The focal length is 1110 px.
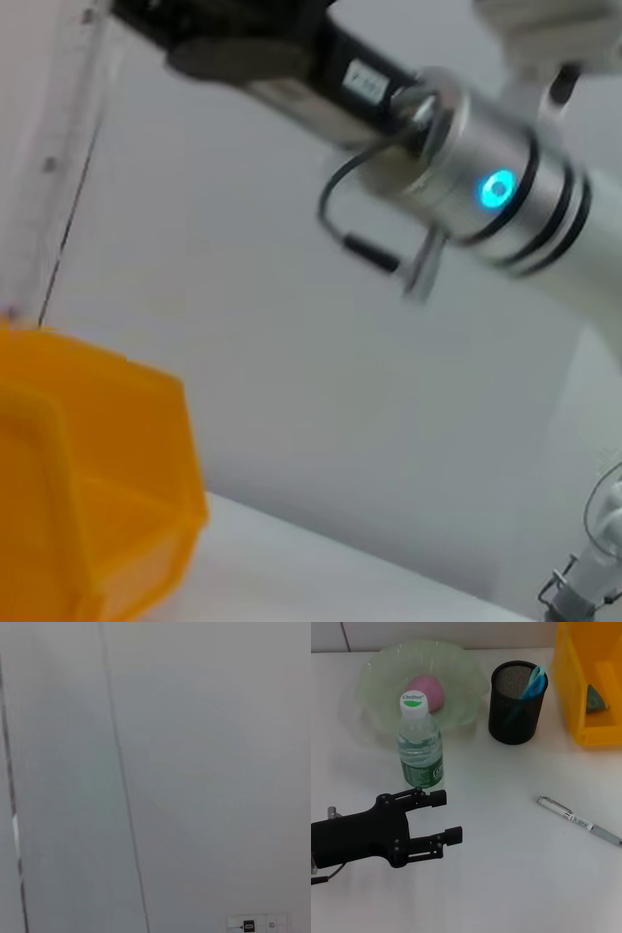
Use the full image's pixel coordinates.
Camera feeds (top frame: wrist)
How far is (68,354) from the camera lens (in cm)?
55.0

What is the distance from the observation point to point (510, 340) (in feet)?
2.64

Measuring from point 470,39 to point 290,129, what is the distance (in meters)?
0.14

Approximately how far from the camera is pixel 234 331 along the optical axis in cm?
83.5

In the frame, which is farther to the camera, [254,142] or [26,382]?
[254,142]

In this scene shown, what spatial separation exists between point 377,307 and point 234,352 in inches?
4.45

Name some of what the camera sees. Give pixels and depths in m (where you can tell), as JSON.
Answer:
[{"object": "clear ruler", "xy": [56, 147]}, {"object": "yellow trash can", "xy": [103, 498], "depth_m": 0.543}]

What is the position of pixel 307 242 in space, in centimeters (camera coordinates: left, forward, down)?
(0.3, 82.5, -5.0)

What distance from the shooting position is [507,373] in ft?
2.64

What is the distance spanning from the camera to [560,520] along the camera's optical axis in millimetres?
2376

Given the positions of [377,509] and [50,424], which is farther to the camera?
[377,509]

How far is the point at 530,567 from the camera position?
2398 millimetres

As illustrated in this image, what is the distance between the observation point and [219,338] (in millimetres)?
837

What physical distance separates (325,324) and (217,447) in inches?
4.91

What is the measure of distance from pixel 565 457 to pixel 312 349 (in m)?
1.66

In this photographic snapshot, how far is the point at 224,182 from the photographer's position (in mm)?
833

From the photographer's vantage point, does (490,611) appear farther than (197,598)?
Yes

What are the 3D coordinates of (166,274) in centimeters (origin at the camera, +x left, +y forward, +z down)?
(10.9, 84.1, -2.8)
